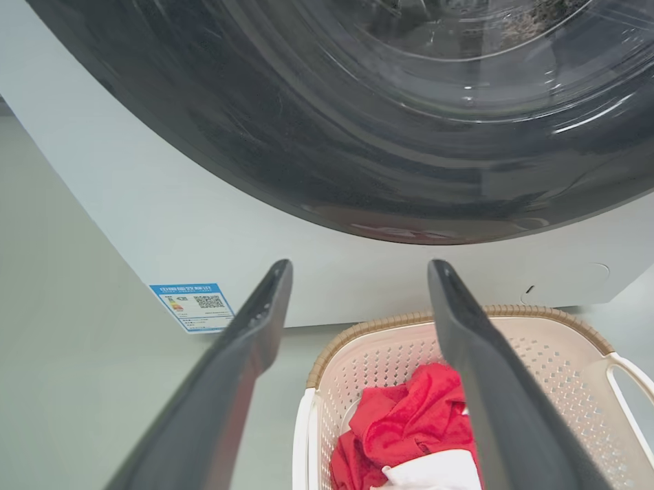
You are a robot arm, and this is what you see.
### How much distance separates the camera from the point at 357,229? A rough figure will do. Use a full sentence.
From where the picture was taken, the point at 357,229 is about 0.27 m away.

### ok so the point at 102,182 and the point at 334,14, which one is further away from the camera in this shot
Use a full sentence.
Of the point at 102,182 and the point at 334,14, the more remote from the camera is the point at 102,182.

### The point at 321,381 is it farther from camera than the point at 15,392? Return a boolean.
false

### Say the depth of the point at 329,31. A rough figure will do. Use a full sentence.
The scene depth at the point at 329,31 is 0.20 m.

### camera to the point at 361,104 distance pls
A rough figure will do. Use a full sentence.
From the viewpoint of this photo, the point at 361,104 is 0.22 m away.

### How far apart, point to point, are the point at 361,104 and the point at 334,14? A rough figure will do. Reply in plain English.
Straight-line distance, the point at 361,104 to the point at 334,14: 0.05 m.

